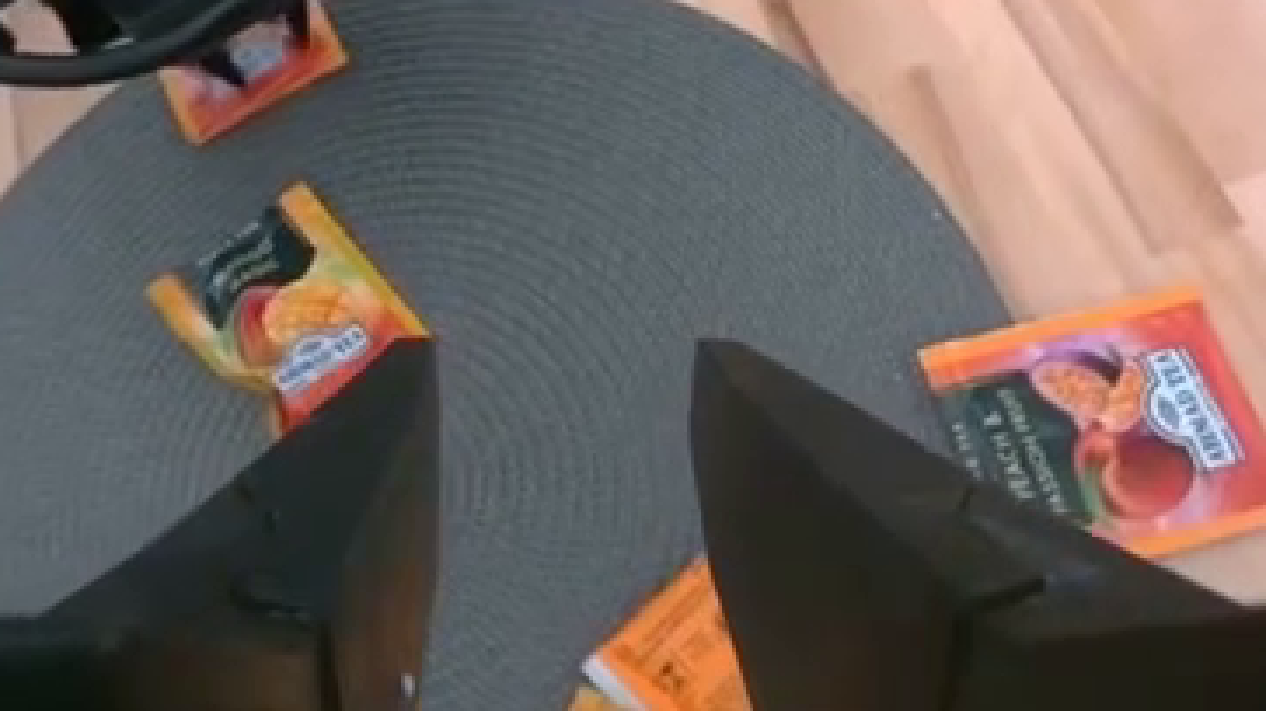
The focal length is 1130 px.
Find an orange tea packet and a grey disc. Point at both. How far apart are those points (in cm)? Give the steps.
Orange tea packet: pixel (287, 311), depth ≈ 36.1 cm
Grey disc: pixel (605, 186), depth ≈ 36.3 cm
Difference in the image plane ≈ 10.9 cm
Depth difference = 36.3 − 36.1 = 0.2 cm
Straight-line distance = √(difference in the image plane² + depth difference²) = √(10.9² + 0.2²) = 10.9 cm
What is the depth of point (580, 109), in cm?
37.8
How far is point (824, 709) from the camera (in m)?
0.078
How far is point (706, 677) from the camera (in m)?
0.292
